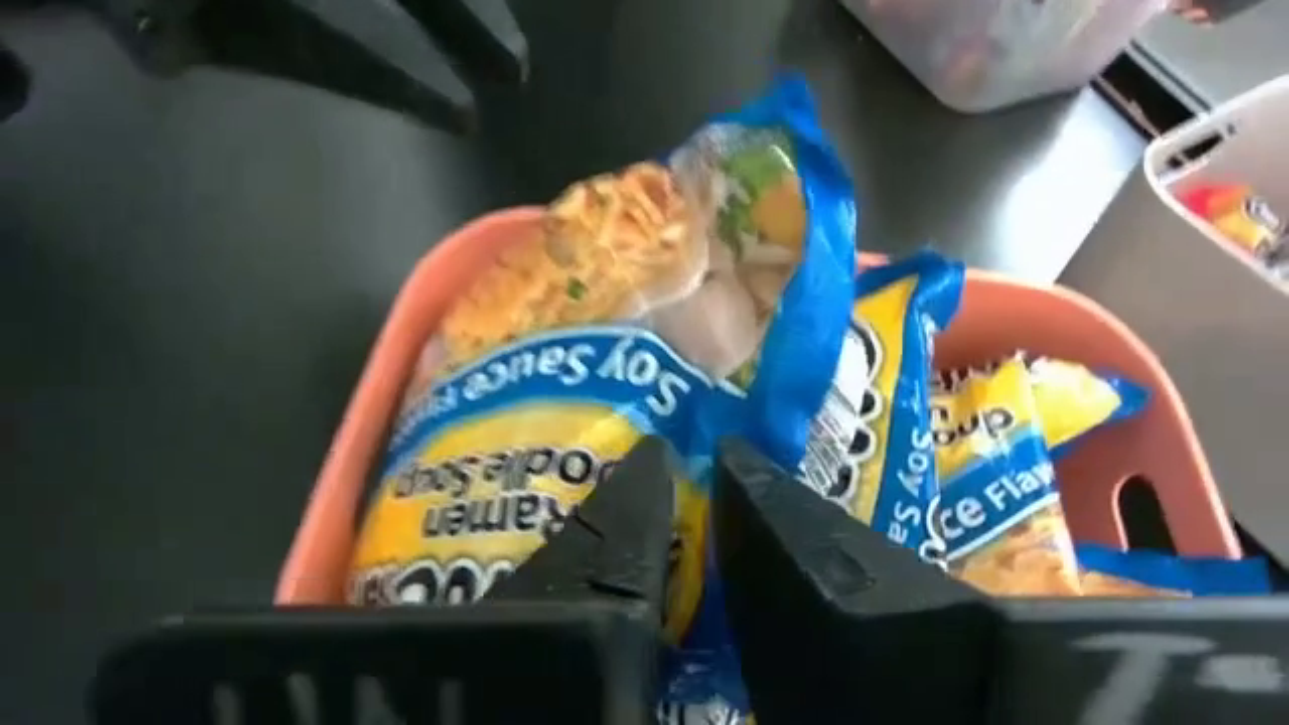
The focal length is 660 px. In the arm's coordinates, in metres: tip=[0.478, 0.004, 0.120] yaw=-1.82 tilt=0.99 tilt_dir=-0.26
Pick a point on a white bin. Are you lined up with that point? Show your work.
White bin: pixel (995, 53)
Spot straight below the gripper: (663, 639)
Offset right in the image ≈ 0.172 m
Offset up in the image ≈ 0.275 m
Image right, in the arm's axes = (cos(yaw), sin(yaw)) = (cos(-1.82), sin(-1.82)) = (-0.247, -0.969)
Image up, in the arm's axes = (-sin(yaw), cos(yaw)) = (0.969, -0.247)
Move = offset right × image right + offset up × image up = 0.172 × (-0.247, -0.969) + 0.275 × (0.969, -0.247) = (0.224, -0.235) m
Target = tip + move = (0.478, 0.004) + (0.224, -0.235) = (0.702, -0.231) m
Distance to move = √(0.224² + (-0.235)²) = 0.325 m
Lined up (within 0.02 m)? 0.325 ≥ 0.02, so no
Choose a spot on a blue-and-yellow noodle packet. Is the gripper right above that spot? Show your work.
Blue-and-yellow noodle packet: pixel (681, 262)
Spot straight below the gripper: (663, 639)
Offset right in the image ≈ -0.003 m
Offset up in the image ≈ 0.040 m
Image right, in the arm's axes = (cos(yaw), sin(yaw)) = (cos(-1.82), sin(-1.82)) = (-0.247, -0.969)
Image up, in the arm's axes = (-sin(yaw), cos(yaw)) = (0.969, -0.247)
Move = offset right × image right + offset up × image up = -0.003 × (-0.247, -0.969) + 0.040 × (0.969, -0.247) = (0.040, -0.007) m
Target = tip + move = (0.478, 0.004) + (0.040, -0.007) = (0.518, -0.003) m
Distance to move = √(0.040² + (-0.007)²) = 0.041 m
Lined up (within 0.02 m)? 0.041 ≥ 0.02, so no
